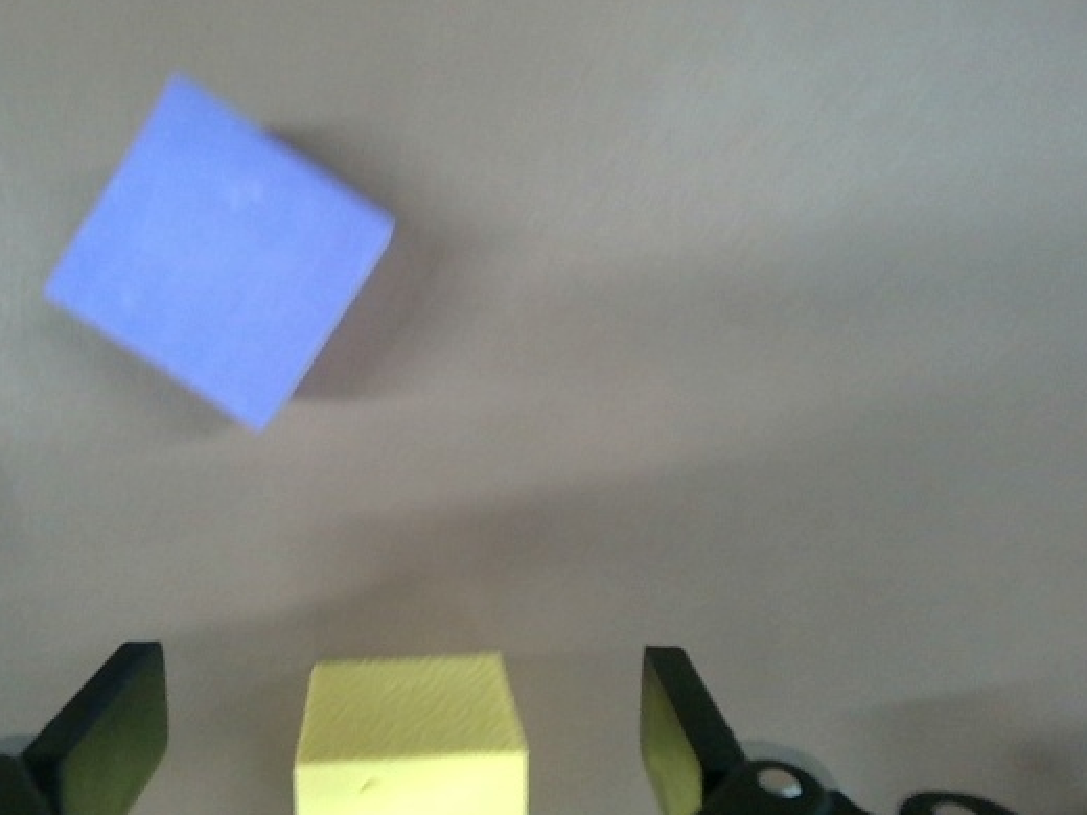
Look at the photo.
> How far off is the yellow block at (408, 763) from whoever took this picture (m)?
About 0.211 m.
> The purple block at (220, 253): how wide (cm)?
About 6.2 cm.
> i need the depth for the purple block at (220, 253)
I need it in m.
About 0.188 m.
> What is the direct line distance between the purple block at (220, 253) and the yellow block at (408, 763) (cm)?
About 13.8 cm.
